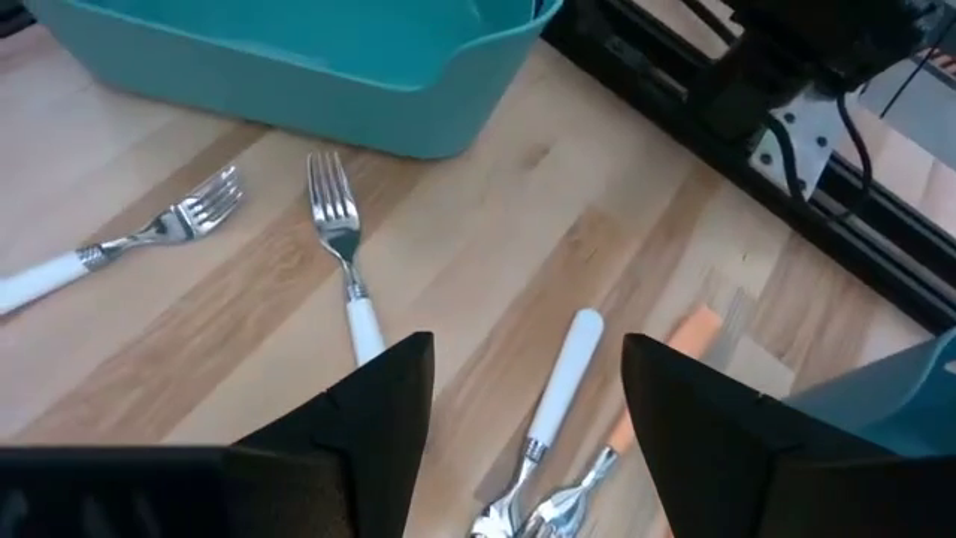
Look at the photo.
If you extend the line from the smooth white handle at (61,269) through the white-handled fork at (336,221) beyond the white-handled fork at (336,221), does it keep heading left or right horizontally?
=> Right
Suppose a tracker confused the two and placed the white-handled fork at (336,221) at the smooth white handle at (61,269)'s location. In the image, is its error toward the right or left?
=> Left
